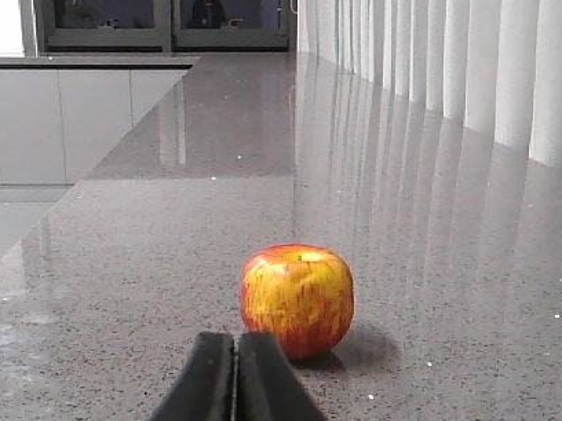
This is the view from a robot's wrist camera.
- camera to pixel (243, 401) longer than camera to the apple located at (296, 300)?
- Nope
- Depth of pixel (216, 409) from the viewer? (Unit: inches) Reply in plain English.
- That's 3.7 inches.
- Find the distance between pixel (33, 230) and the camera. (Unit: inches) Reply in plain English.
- The depth is 27.0 inches.
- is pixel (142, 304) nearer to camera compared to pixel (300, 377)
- Nope
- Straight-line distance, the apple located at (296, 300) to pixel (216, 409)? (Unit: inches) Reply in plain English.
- About 12.0 inches.
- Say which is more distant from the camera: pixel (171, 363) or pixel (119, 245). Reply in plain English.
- Pixel (119, 245) sits farther back.
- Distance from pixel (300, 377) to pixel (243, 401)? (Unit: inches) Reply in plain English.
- Estimated: 12.1 inches.
